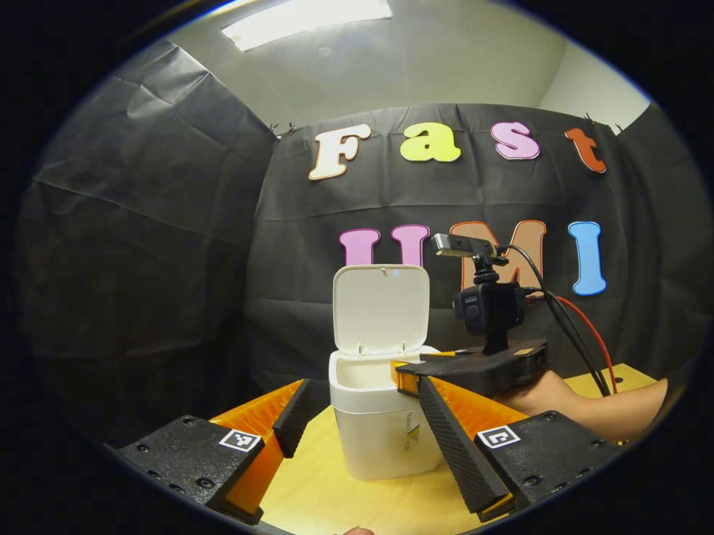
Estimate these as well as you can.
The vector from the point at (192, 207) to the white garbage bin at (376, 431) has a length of 30.6 inches.
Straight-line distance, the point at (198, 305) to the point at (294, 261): 16.1 inches.
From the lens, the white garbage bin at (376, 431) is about 9.7 inches away.
